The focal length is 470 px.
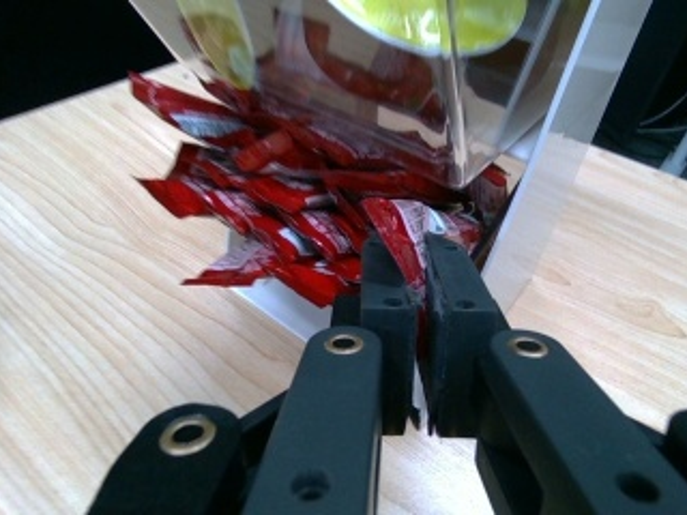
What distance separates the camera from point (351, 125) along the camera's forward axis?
0.13 m

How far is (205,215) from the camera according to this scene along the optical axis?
17.9cm

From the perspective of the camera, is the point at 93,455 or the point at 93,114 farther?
the point at 93,114

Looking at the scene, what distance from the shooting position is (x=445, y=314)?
0.08m

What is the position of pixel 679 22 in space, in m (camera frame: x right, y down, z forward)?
(0.875, -0.613, 1.155)

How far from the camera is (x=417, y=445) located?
0.21 meters

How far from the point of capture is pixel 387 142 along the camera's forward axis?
0.13m

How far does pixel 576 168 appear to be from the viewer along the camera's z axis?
0.720 feet

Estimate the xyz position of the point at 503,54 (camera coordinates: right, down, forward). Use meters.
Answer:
(0.039, -0.050, 0.111)

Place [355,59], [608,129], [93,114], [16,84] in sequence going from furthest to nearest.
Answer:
[608,129]
[16,84]
[93,114]
[355,59]

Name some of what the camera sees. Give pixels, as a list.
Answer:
- red packet [396, 230]

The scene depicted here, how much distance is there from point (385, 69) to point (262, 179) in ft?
0.27

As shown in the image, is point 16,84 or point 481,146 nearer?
point 481,146

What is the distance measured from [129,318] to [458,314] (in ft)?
0.74

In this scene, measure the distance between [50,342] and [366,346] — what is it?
233 millimetres

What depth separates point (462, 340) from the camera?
7.8 cm

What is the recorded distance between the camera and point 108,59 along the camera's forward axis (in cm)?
94.6

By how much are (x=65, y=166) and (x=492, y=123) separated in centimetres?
34.3
